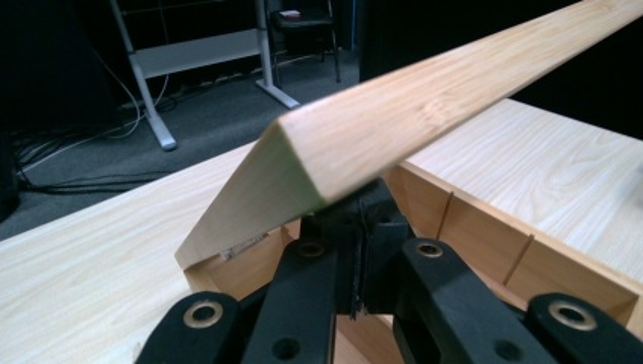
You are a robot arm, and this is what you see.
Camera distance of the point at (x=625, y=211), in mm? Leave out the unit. 375
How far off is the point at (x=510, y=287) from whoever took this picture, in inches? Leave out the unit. 11
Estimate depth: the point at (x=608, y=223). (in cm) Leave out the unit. 36
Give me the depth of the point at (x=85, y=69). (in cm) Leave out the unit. 159
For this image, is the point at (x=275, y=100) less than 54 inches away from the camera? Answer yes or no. No.
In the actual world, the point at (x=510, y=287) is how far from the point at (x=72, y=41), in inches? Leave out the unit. 77
